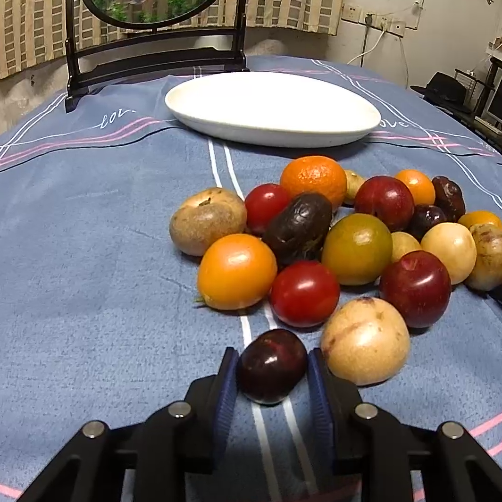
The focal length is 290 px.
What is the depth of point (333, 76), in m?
0.49
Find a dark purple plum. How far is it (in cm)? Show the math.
Position in the image: (272, 366)
Opposite edges: (246, 396), (297, 336)
Span in the image = sqrt((297 - 246)**2 + (396 - 336)**2) = 79 px
Real span ~ 3.1 cm
Distance = focal length * real span / span in the image = 290 * 3.1 / 79 = 11.4 cm
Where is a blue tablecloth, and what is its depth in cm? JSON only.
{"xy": [37, 275], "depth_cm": 14.1}
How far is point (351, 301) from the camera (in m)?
0.13
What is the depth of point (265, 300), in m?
0.15
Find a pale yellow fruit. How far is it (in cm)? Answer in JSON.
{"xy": [365, 342], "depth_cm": 11.0}
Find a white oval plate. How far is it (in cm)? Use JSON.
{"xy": [273, 108], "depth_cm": 32.6}
